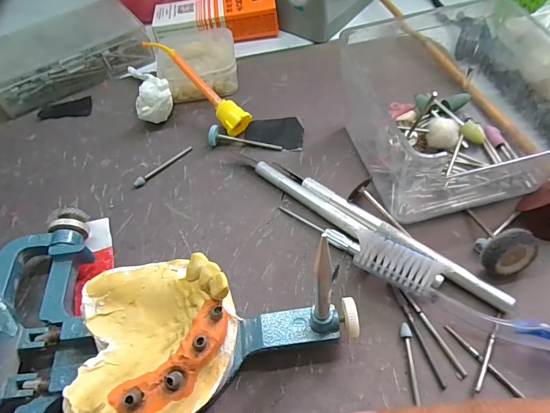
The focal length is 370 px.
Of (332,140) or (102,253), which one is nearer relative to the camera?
(102,253)

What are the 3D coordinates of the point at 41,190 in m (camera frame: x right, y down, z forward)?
(-0.145, -0.010, 0.232)

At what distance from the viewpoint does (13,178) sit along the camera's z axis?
0.24 m

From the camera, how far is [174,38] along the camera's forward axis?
0.29 meters

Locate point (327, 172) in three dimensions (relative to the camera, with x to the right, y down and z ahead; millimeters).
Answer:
(31, -20, 223)

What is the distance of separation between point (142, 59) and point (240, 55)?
7.9 cm

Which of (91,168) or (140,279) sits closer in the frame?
(140,279)

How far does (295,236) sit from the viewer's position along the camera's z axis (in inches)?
7.87

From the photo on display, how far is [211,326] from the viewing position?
0.409ft

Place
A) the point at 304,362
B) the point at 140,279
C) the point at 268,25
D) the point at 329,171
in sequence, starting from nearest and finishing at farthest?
the point at 140,279 < the point at 304,362 < the point at 329,171 < the point at 268,25

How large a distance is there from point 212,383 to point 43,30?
0.32 metres

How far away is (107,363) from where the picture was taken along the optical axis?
0.13m

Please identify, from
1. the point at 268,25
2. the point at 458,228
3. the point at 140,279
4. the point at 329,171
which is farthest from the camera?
the point at 268,25

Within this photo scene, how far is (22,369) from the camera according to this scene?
0.16 meters

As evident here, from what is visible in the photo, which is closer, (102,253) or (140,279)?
(140,279)

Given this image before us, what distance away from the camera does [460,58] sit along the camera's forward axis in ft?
0.89

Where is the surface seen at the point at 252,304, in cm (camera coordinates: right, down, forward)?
(-1.1, 4.7, 18.0)

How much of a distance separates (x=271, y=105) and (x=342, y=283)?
0.14 meters

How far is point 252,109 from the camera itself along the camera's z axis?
0.843ft

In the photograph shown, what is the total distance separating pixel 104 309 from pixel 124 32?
0.724ft

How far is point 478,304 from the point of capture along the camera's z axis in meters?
0.17

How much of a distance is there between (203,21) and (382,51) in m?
0.14

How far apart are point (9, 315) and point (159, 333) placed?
81 mm
